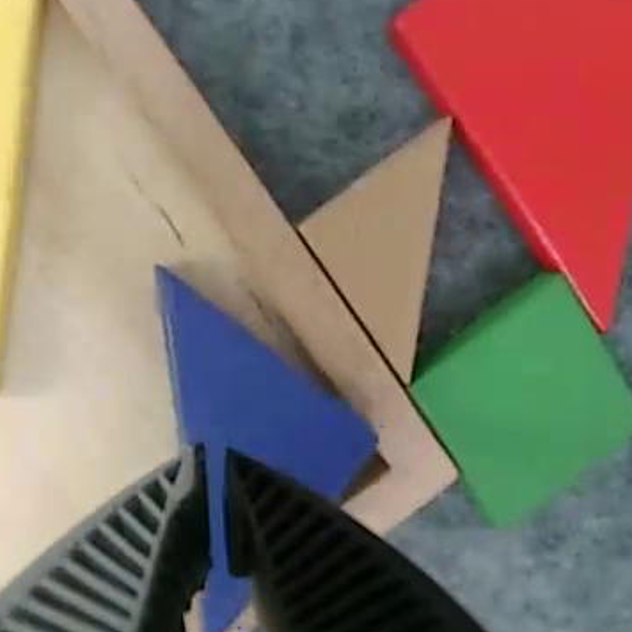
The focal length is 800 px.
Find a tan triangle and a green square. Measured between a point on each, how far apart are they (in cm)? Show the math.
Tan triangle: at (387, 238), depth ≈ 15.0 cm
Green square: at (526, 398), depth ≈ 15.5 cm
Gap in the image plane ≈ 4.1 cm
Depth gap = 15.5 - 15.0 = 0.5 cm
Straight-line distance = √(gap in the image plane² + depth gap²) = √(4.1² + 0.5²) = 4.1 cm
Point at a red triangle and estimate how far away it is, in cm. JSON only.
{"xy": [553, 79], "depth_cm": 14.3}
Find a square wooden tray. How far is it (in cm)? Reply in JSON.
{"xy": [173, 114], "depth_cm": 14.4}
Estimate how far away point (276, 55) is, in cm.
14.4
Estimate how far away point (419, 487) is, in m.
0.159
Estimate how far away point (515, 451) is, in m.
0.157
